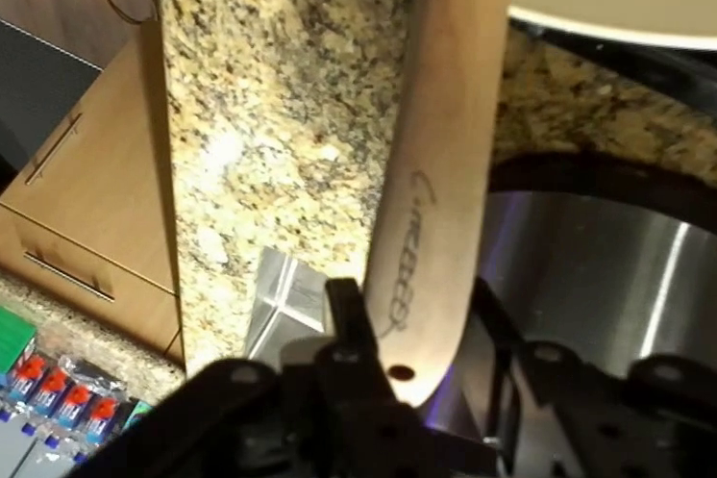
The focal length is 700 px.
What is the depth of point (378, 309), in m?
0.158
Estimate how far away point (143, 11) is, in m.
1.881
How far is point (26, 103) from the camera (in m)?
2.646
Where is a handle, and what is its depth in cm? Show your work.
Position in the image: (419, 280)
Opposite edges: (392, 146), (489, 163)
Size in pixels = √((489 − 392)² + (163 − 146)²) = 98 px
Physical size ≈ 2.1 cm
Distance = focal length × physical size / size in pixels = 700 × 2.1 / 98 = 15.0 cm
